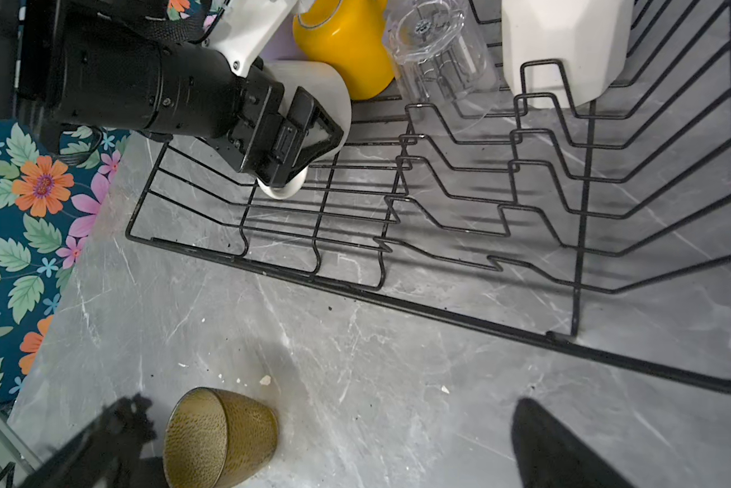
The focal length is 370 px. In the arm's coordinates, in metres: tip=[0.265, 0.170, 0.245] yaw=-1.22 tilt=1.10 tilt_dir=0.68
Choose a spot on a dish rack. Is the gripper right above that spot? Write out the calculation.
Dish rack: pixel (559, 229)
Going straight down, the gripper lands at: (494, 430)
Error right in the picture ≈ 0.077 m
Error up in the picture ≈ 0.125 m
Picture right, in the arm's axes = (cos(yaw), sin(yaw)) = (cos(-1.22), sin(-1.22)) = (0.344, -0.939)
Picture up, in the arm's axes = (-sin(yaw), cos(yaw)) = (0.939, 0.344)
Move = error right × picture right + error up × picture up = 0.077 × (0.344, -0.939) + 0.125 × (0.939, 0.344) = (0.144, -0.029) m
New position = tip + move = (0.265, 0.170) + (0.144, -0.029) = (0.409, 0.141) m
Distance to move = √(0.144² + (-0.029)²) = 0.147 m
Lined up (within 0.02 m)? 0.147 ≥ 0.02, so no
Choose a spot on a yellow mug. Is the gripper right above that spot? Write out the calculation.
Yellow mug: pixel (338, 28)
Going straight down, the gripper lands at: (494, 430)
Error right in the picture ≈ -0.041 m
Error up in the picture ≈ 0.290 m
Picture right, in the arm's axes = (cos(yaw), sin(yaw)) = (cos(-1.22), sin(-1.22)) = (0.344, -0.939)
Picture up, in the arm's axes = (-sin(yaw), cos(yaw)) = (0.939, 0.344)
Move = error right × picture right + error up × picture up = -0.041 × (0.344, -0.939) + 0.290 × (0.939, 0.344) = (0.258, 0.138) m
New position = tip + move = (0.265, 0.170) + (0.258, 0.138) = (0.523, 0.308) m
Distance to move = √(0.258² + 0.138²) = 0.293 m
Lined up (within 0.02 m)? 0.293 ≥ 0.02, so no
